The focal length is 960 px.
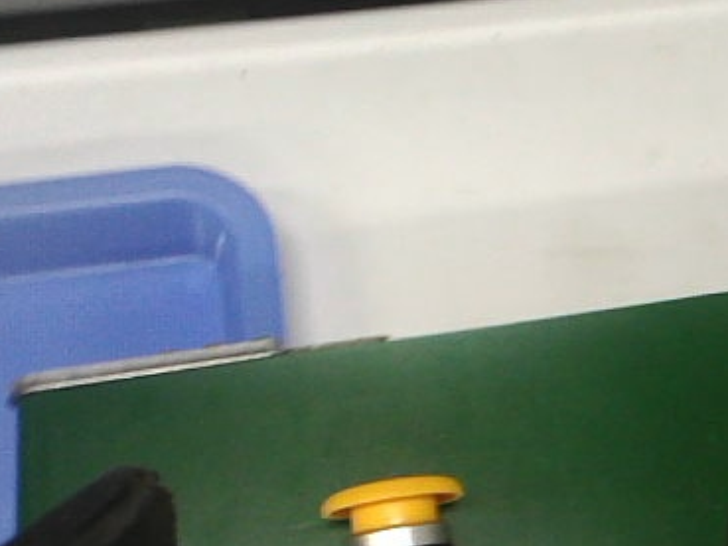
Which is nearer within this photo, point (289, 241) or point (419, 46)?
point (289, 241)

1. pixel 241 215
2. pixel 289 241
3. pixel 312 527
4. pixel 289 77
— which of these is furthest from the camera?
pixel 289 77

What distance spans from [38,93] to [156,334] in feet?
0.385

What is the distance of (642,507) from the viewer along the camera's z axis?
0.273m

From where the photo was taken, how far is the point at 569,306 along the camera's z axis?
36.6 centimetres

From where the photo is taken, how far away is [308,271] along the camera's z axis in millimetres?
374

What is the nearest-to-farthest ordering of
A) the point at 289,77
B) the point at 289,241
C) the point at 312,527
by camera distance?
1. the point at 312,527
2. the point at 289,241
3. the point at 289,77

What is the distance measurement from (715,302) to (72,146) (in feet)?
0.829

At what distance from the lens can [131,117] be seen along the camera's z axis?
0.402m

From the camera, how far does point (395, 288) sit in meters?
0.371

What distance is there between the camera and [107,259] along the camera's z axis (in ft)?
1.223

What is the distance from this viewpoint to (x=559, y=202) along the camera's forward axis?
38.6 cm

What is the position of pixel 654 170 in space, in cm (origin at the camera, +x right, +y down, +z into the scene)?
(11.9, -4.2, 39.1)

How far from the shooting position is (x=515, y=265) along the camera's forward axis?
37.4 centimetres

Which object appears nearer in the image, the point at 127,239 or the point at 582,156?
the point at 127,239

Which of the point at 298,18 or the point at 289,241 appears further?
the point at 298,18

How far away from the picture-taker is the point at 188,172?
358 mm

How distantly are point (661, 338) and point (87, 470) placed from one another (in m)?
0.174

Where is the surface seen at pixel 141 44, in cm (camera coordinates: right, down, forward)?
(-9.2, -9.5, 41.8)

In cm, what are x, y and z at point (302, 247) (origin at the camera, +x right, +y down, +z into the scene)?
(-2.3, -1.0, 37.8)

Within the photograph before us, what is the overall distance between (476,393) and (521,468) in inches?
1.03

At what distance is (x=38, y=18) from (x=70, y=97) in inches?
1.57

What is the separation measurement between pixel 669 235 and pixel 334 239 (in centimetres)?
13.3
